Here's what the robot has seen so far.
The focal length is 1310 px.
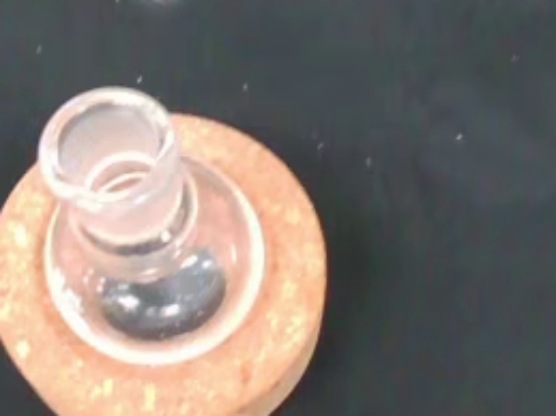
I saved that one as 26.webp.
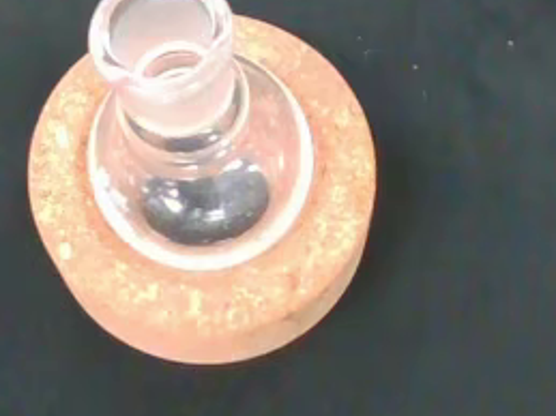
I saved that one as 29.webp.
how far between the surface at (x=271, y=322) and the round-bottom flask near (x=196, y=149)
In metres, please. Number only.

0.045

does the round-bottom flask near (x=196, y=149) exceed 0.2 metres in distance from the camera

yes

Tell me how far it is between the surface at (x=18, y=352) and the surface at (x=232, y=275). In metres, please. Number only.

0.060

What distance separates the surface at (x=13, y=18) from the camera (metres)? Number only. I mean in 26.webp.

0.360

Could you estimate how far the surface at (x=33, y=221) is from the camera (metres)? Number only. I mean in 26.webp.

0.307

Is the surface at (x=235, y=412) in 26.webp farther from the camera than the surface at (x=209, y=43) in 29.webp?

yes

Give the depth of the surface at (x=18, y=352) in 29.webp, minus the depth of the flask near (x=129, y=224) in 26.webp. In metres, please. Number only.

0.052

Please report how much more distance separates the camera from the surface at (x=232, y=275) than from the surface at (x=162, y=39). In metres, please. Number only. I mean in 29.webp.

0.046

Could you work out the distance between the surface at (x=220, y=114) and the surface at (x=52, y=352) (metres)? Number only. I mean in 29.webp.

0.085

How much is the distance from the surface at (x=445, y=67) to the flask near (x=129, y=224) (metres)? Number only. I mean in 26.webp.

0.129

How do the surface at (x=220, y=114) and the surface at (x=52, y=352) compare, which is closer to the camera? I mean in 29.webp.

surface at (x=220, y=114)

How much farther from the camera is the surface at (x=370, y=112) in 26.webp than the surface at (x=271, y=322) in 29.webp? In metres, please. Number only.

0.064

